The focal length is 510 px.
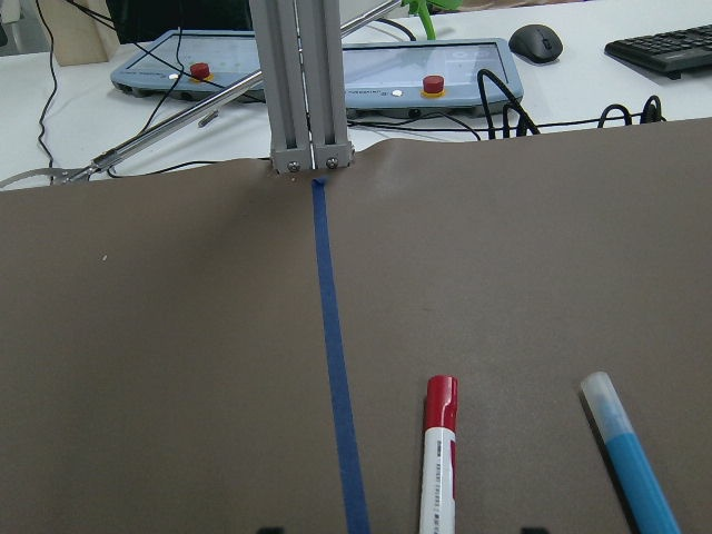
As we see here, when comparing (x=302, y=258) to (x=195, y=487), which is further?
(x=302, y=258)

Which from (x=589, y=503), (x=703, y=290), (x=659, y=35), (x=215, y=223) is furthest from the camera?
(x=659, y=35)

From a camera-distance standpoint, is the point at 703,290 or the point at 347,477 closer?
the point at 347,477

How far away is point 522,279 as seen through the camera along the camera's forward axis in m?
0.34

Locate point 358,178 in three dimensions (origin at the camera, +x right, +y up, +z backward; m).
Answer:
(0.002, 0.074, -0.437)

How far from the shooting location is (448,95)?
70.9 cm

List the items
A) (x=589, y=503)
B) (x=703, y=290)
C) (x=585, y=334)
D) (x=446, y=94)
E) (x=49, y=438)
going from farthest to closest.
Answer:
1. (x=446, y=94)
2. (x=703, y=290)
3. (x=585, y=334)
4. (x=49, y=438)
5. (x=589, y=503)

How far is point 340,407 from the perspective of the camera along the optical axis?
28.0 centimetres

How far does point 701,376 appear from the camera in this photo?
28.3 centimetres

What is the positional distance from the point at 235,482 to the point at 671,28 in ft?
3.59

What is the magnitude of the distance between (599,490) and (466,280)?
0.15m

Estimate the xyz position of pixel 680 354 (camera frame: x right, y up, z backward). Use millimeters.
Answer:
(186, -51, -294)

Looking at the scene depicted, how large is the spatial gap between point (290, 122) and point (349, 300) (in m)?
0.17

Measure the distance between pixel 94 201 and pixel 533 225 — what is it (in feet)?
1.19

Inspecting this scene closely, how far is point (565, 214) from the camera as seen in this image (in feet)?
1.29

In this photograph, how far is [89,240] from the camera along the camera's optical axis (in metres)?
0.40

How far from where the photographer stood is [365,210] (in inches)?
16.07

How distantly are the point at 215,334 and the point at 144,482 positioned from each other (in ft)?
0.31

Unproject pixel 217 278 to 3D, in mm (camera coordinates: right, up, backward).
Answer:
(-97, -9, -360)

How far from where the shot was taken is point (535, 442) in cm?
25.9

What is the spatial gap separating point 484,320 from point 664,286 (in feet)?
0.41

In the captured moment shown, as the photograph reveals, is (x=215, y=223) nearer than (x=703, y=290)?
No

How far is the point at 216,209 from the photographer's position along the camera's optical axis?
0.42 m
